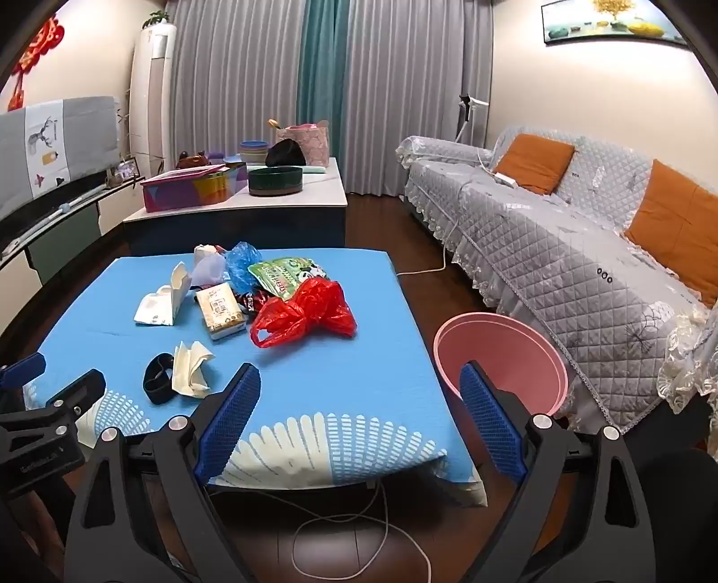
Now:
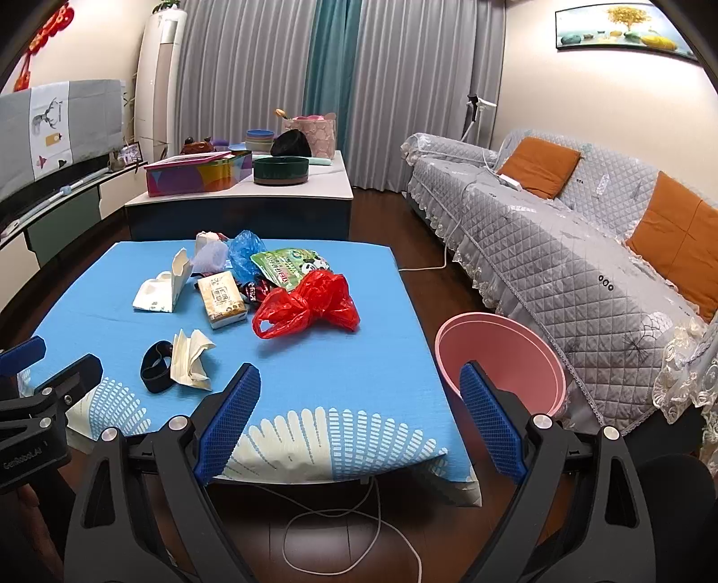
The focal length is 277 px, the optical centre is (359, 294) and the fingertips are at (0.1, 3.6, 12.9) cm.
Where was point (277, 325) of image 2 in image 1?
[275, 334]
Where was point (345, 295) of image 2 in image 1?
[341, 302]
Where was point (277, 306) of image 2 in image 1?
[273, 316]
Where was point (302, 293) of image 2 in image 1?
[298, 301]
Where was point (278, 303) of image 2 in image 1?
[275, 313]
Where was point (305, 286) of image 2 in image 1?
[301, 295]
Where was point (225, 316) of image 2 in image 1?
[224, 327]
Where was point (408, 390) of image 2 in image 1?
[406, 393]
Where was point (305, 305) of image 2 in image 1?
[301, 313]
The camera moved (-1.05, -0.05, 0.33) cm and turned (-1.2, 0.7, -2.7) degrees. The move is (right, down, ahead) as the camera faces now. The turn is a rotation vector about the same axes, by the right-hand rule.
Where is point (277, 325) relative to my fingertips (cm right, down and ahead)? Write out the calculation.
Match in image 1: (275, 334)
Lens distortion: small
Corrected for the turn = (275, 334) rotated by (1.2, -0.7, 2.7) degrees = (270, 324)
Disparity in x = 270 - 277 = -7 px, too small to triangulate
Depth by eye ≈ 31.6 cm
Right of the camera ≈ -9.6 cm
Down from the camera ≈ 3.7 cm
Offset = (right, down, depth) - fingertips = (-9.6, 3.7, 31.6) - (0.1, 3.6, 12.9) = (-9.7, 0.1, 18.7) cm
Would the fingertips close on that exact spot? no
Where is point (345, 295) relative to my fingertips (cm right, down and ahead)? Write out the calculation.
Match in image 1: (341, 302)
Lens distortion: small
Corrected for the turn = (341, 302) rotated by (1.2, -0.7, 2.7) degrees = (337, 295)
Disparity in x = 337 - 345 = -8 px, too small to triangulate
Depth by eye ≈ 35.8 cm
Right of the camera = (x - centre x) × depth / focal length = (345 - 359) × 35.8 / 277 = -1.8 cm
Down from the camera = (y - centre y) × depth / focal length = (295 - 294) × 35.8 / 277 = 0.1 cm
Offset = (right, down, depth) - fingertips = (-1.8, 0.1, 35.8) - (0.1, 3.6, 12.9) = (-1.9, -3.5, 22.9) cm
Would the fingertips close on that exact spot? no
